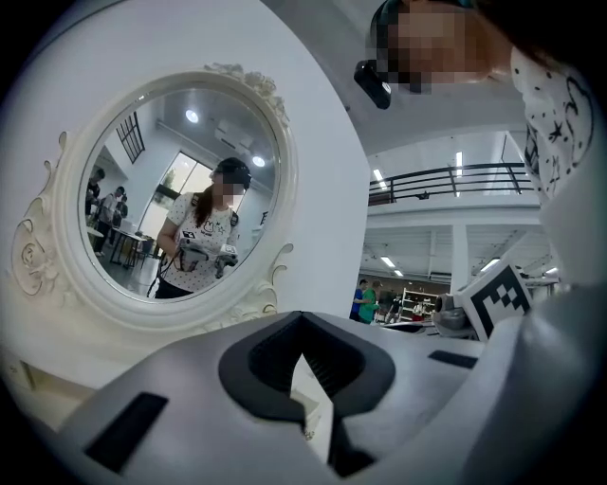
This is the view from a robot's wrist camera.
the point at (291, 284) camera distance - 422 mm
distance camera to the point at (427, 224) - 2144 mm
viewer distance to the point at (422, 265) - 4457 mm
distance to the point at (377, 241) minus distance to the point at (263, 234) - 3395 mm
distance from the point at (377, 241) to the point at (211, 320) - 4176 mm
